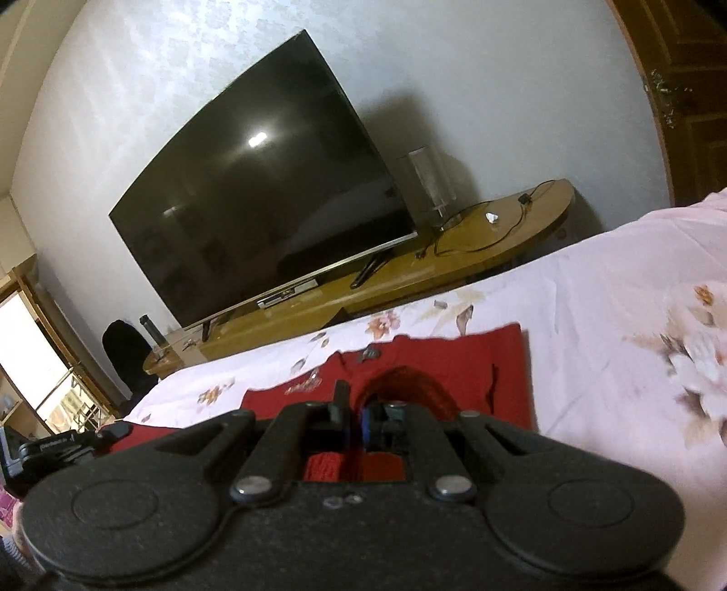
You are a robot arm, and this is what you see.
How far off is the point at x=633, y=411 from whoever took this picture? 22.0 cm
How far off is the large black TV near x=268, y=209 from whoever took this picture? 104.7 cm
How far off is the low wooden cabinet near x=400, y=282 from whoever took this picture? 90.0 cm
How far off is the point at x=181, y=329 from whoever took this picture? 182.9 cm
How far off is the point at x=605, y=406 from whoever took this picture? 24.4 cm
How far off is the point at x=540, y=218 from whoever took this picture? 79.6 cm
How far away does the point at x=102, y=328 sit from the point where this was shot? 227.6 cm
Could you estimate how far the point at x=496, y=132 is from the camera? 94.9 cm
